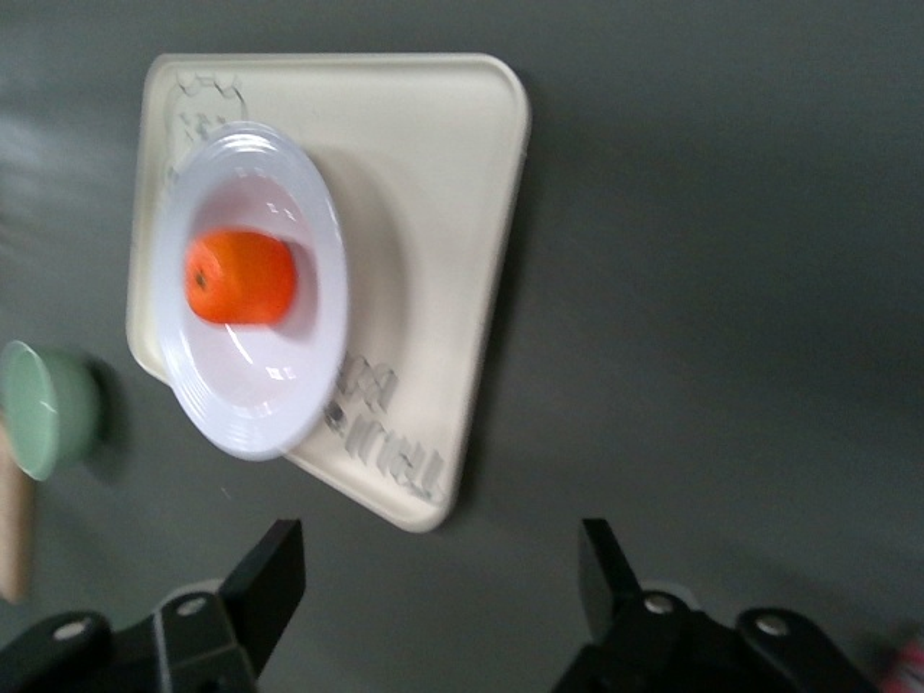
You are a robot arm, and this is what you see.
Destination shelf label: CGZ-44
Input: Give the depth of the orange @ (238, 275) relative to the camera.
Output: The orange @ (238, 275) sits about 0.350 meters away.
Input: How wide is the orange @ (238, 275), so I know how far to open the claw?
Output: roughly 0.069 meters
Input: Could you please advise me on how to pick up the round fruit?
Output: Grip it gently around its sides so that the skin isn't bruised.
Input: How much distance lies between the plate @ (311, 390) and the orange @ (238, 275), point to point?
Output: About 0.086 meters apart.
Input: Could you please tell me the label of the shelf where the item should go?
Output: CGZ-44
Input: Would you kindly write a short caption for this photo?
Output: A robot gripper faces an orange fruit in a white dish on a cream tray.
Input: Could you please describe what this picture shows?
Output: An orange fruit sits in a white oval dish resting on a cream tray, with a green cup to the left and black gripper fingers along the bottom of a dark grey surface.
